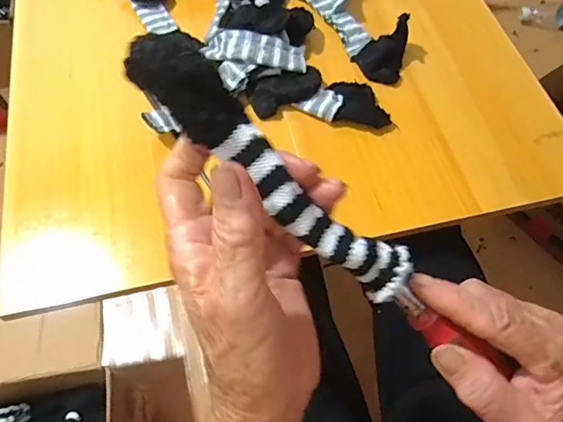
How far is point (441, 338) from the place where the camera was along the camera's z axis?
0.836 ft

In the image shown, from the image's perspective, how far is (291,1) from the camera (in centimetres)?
60.5

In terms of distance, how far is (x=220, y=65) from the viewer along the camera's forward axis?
1.720 ft

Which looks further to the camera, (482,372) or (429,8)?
(429,8)

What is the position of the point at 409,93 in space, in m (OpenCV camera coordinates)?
(0.147, -0.134, 0.537)

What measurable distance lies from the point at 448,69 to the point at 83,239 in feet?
1.474

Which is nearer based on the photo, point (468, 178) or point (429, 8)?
point (468, 178)

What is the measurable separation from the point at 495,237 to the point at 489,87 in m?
0.563

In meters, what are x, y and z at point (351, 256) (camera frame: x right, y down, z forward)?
(0.034, 0.022, 0.226)

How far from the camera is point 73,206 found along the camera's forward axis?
1.537 feet

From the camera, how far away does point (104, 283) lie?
44.5 cm

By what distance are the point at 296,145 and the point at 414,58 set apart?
19.3cm

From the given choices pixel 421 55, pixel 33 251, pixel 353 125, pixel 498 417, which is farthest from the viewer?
pixel 421 55

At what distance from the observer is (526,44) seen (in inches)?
52.26

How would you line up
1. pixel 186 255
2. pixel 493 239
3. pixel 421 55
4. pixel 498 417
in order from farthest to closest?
pixel 493 239 > pixel 421 55 > pixel 498 417 > pixel 186 255

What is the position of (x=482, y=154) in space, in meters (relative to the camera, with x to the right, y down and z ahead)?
(0.213, -0.059, 0.496)

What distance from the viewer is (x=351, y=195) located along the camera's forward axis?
480 mm

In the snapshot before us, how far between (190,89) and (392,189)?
12.34 inches

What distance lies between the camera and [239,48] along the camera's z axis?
512mm

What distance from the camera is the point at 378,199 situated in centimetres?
47.1

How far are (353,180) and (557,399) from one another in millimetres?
281

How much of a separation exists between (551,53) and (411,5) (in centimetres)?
92.2

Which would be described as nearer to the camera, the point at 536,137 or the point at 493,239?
the point at 536,137
